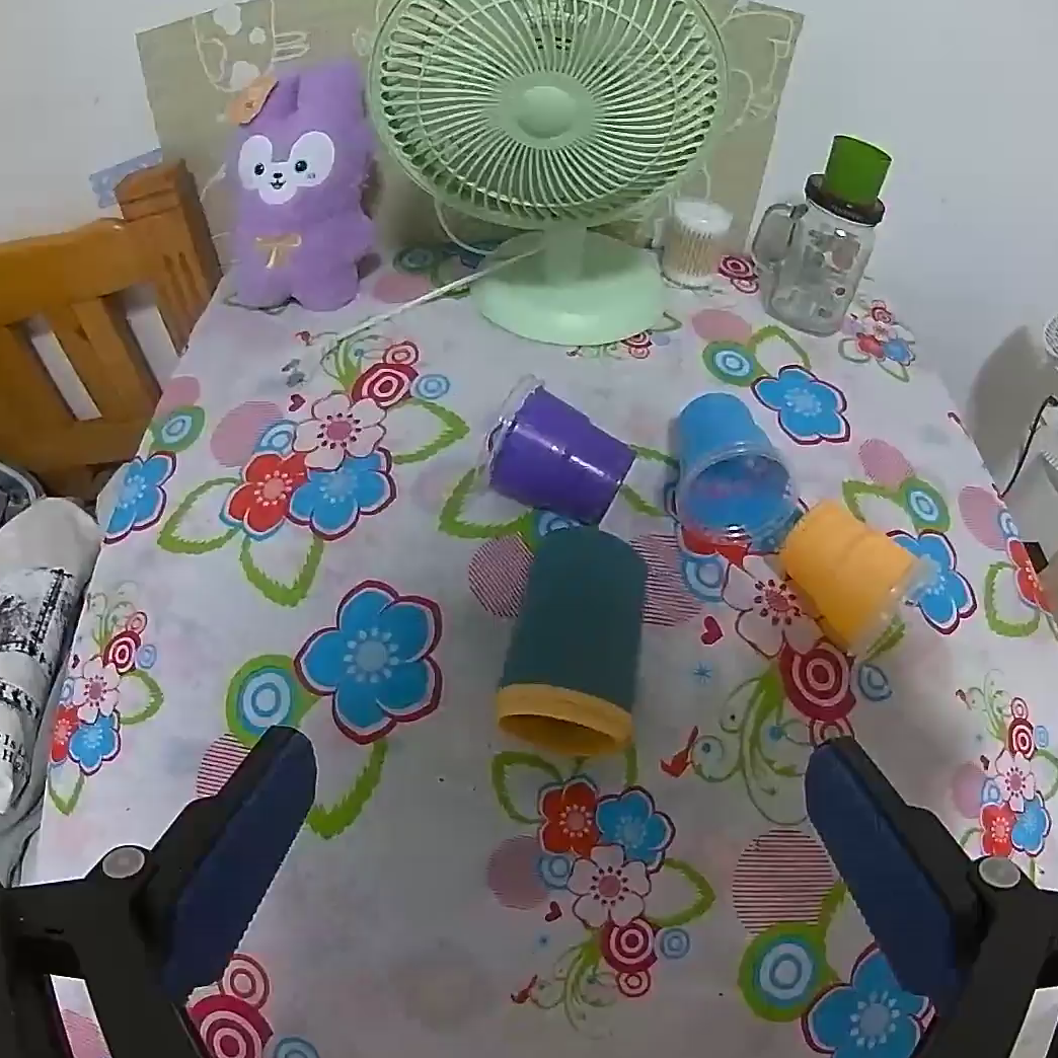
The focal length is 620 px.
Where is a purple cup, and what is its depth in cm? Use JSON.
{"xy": [552, 460], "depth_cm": 35.4}
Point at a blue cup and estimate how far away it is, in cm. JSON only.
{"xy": [733, 493], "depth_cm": 38.7}
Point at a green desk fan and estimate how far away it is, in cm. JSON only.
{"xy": [547, 76], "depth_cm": 26.9}
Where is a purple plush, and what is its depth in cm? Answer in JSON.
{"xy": [299, 158], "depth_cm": 40.6}
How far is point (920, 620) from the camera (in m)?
0.370
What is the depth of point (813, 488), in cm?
42.5
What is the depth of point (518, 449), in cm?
35.2
